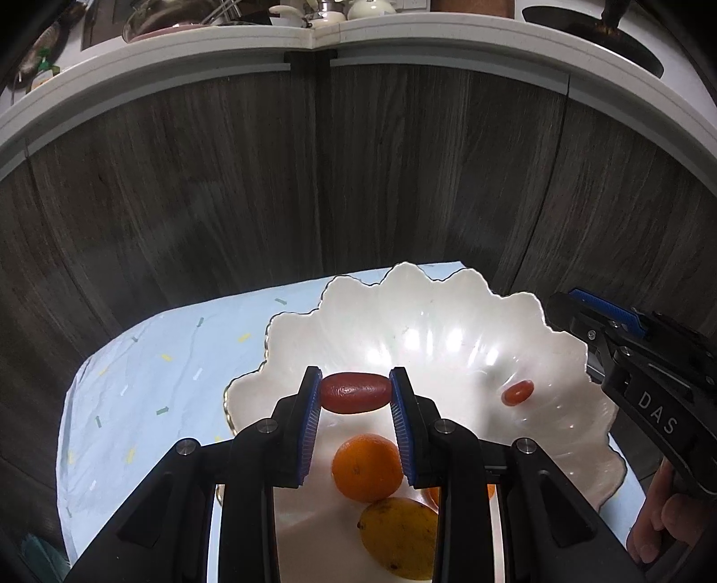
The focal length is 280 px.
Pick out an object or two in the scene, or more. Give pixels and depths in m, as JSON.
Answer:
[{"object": "pale blue cloth", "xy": [157, 367], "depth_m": 0.232}, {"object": "white scalloped bowl", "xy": [429, 314], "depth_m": 0.249}, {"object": "small red fruit", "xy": [517, 393], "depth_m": 0.202}, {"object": "long red fruit", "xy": [353, 398], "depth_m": 0.107}, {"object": "yellow mango", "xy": [400, 538], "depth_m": 0.112}]

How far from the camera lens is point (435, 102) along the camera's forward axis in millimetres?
272

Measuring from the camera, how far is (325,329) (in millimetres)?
219

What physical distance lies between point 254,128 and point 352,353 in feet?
1.172

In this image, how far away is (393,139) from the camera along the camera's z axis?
0.345 metres

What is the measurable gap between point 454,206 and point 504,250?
0.093m

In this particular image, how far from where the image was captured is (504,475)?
0.188 ft

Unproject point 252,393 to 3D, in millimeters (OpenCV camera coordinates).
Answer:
(-67, 58, 164)

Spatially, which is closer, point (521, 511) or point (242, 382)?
point (521, 511)

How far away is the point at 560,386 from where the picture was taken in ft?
0.607

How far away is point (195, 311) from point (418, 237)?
34.1 centimetres

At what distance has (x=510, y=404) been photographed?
0.204m

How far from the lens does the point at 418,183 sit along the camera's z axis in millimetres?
366

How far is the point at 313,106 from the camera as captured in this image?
387 mm

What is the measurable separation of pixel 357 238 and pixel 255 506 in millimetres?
497

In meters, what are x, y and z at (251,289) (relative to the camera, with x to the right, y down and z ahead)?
(-0.194, -0.029, 0.491)

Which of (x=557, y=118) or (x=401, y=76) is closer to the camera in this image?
(x=557, y=118)

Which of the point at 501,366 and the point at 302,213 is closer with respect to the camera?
the point at 501,366
